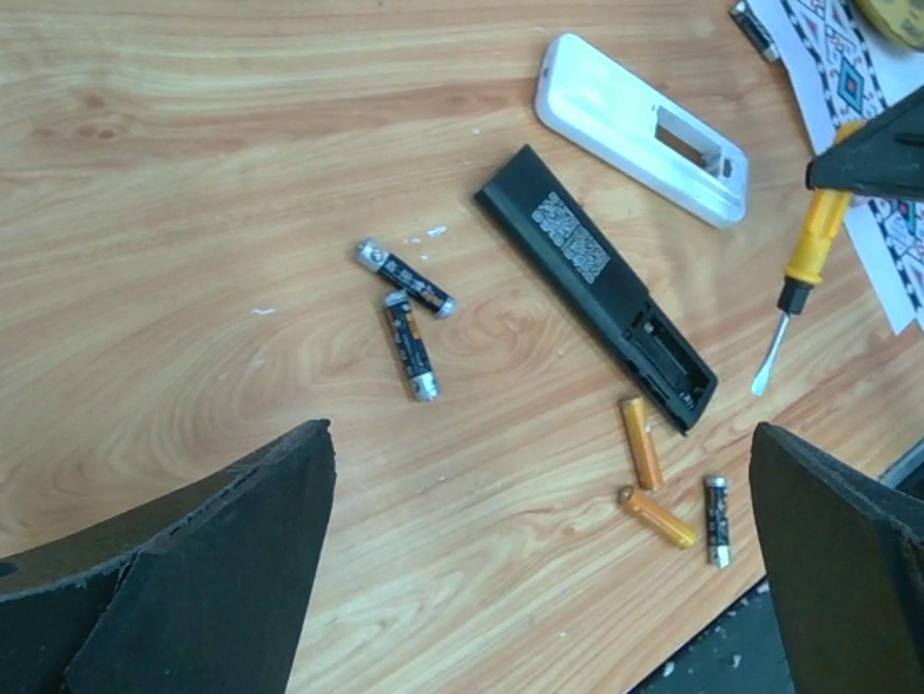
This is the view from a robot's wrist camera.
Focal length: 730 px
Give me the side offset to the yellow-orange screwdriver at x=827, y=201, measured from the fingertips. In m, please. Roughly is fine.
right: 0.13
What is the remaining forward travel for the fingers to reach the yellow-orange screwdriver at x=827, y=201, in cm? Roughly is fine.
17
